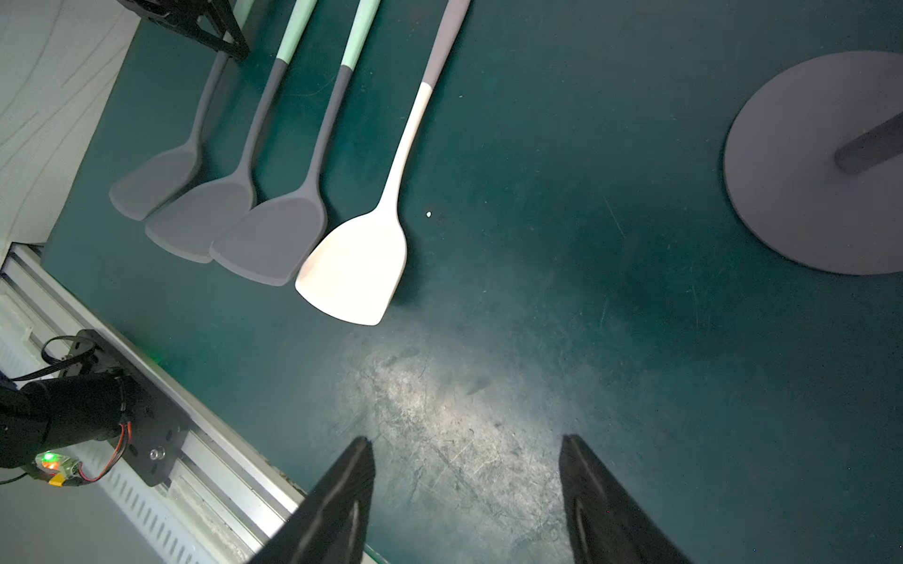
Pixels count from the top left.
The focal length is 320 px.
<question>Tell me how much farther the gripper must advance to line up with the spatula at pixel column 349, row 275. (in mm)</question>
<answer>Close to 179 mm.</answer>
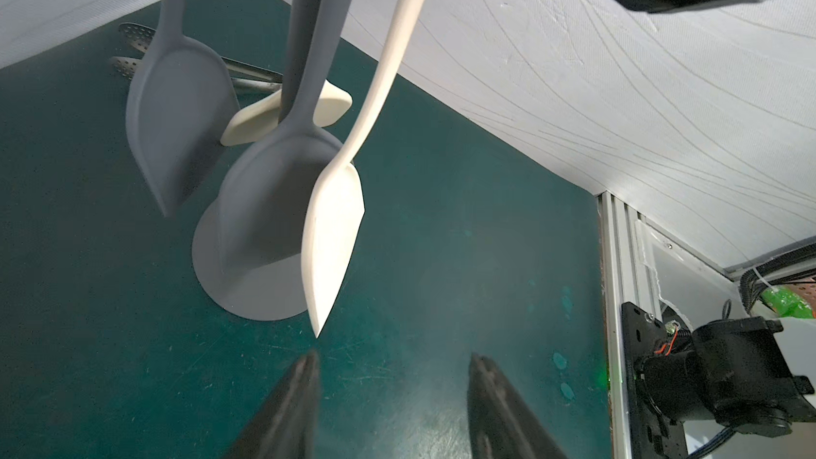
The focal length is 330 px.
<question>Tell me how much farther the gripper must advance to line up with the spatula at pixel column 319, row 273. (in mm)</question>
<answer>Close to 53 mm.</answer>
